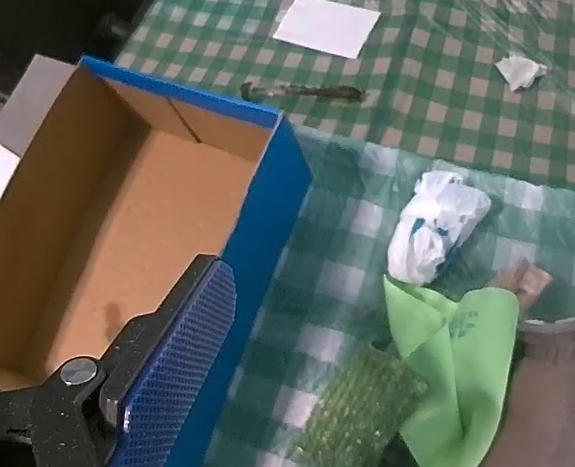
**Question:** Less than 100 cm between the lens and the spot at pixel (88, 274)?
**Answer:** yes

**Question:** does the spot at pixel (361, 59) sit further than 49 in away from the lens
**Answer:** no

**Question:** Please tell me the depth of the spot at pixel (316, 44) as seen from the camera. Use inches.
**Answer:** 38 in

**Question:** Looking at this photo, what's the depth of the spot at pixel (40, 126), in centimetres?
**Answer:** 45 cm

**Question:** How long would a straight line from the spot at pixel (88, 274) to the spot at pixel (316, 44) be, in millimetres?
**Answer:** 652 mm

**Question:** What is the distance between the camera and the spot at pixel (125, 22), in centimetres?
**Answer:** 134 cm

